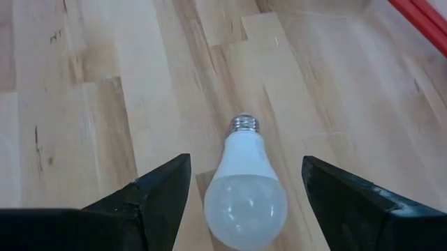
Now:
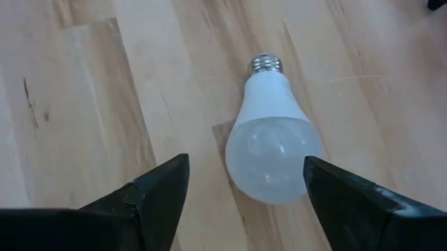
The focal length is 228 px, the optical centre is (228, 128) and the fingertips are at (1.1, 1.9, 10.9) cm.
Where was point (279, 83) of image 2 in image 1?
[254, 143]
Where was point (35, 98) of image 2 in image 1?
[43, 144]
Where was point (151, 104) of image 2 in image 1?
[143, 152]
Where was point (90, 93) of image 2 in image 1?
[91, 141]
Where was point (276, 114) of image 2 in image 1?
[250, 172]
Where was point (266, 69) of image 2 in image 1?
[244, 128]
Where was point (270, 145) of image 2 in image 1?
[241, 197]
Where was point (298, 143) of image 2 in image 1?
[266, 198]
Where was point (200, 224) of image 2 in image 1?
out of view
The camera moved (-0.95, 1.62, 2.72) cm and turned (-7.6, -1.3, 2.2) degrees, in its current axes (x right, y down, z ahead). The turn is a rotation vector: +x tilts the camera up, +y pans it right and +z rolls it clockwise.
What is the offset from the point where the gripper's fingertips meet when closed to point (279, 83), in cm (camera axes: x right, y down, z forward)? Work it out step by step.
Match in image 1: (254, 143)
Lens distortion: small
Corrected for the turn = (254, 143) rotated by (7.6, 1.3, -2.2) degrees = (259, 112)
Disparity in y = 112 − 83 = 29 px
Pixels from centre = 112 − 128 = -16 px
Depth = (focal length × move down − pixels from centre × move ahead) / disparity = (228 × 1.62 − (-16) × 2.72) / 29 = (369.36 − (-43.52)) / 29 = 412.88 / 29 = 14.2 cm
Right of the camera = (x − centre x) × depth / focal length = (279 − 228) × 14.2 / 228 = 3.2 cm
Down from the camera = (y − centre y) × depth / focal length = (83 − 128) × 14.2 / 228 = -2.8 cm
Offset = (right, down, depth) − fingertips = (3.2, -2.8, 14.2) − (1.1, 1.9, 10.9) = (2.1, -4.7, 3.3) cm
Would closing now pinch that exact spot? no
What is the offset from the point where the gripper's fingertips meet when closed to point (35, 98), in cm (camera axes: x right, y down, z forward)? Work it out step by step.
Match in image 1: (43, 144)
Lens distortion: small
Corrected for the turn = (43, 144) rotated by (7.6, 1.3, -2.2) degrees = (52, 121)
Disparity in y = 121 − 98 = 23 px
Pixels from centre = 121 − 128 = -7 px
Depth = (focal length × move down − pixels from centre × move ahead) / disparity = (228 × 1.62 − (-7) × 2.72) / 23 = (369.36 − (-19.04)) / 23 = 388.4 / 23 = 16.9 cm
Right of the camera ≈ -14.6 cm
Down from the camera ≈ -2.3 cm
Offset = (right, down, depth) − fingertips = (-14.6, -2.3, 16.9) − (1.1, 1.9, 10.9) = (-15.7, -4.2, 6.0) cm
Would closing now pinch that exact spot? no
